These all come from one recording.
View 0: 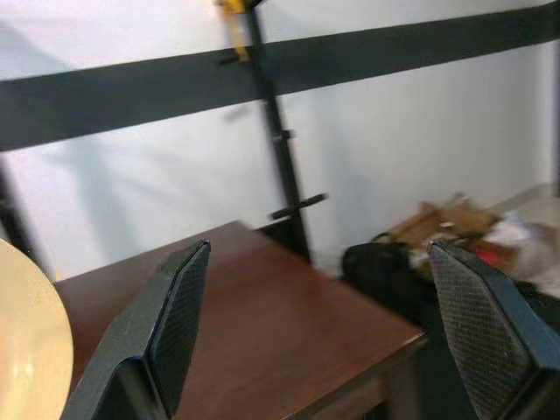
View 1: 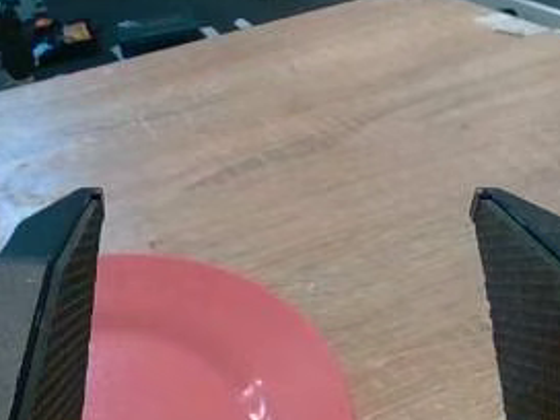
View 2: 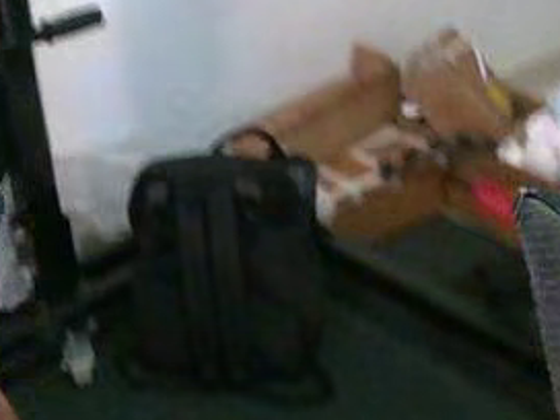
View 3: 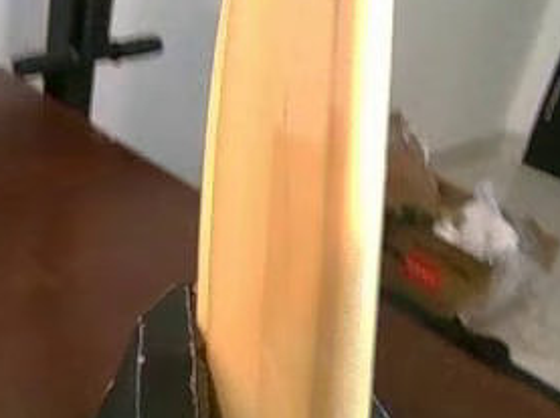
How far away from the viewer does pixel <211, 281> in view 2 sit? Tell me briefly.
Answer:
114.2 centimetres from the camera.
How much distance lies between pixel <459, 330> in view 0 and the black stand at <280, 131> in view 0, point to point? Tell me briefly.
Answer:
I'd say 111.9 centimetres.
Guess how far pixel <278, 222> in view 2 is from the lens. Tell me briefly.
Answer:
About 115.6 centimetres from the camera.
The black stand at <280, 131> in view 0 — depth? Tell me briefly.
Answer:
It's roughly 117.4 centimetres from the lens.
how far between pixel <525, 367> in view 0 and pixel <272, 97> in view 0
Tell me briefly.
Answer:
Roughly 114.9 centimetres.
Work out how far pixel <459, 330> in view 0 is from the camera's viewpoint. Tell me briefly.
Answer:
I'd estimate 9.1 centimetres.
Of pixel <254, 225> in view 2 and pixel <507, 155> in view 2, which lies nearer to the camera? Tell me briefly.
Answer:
Looks like pixel <254, 225> in view 2.
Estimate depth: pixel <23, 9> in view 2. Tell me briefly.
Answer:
Approximately 96.4 centimetres.
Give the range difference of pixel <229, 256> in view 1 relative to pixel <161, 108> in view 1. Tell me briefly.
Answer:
That's about -17.5 centimetres.
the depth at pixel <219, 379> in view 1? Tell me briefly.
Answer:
It's 30.5 centimetres away.
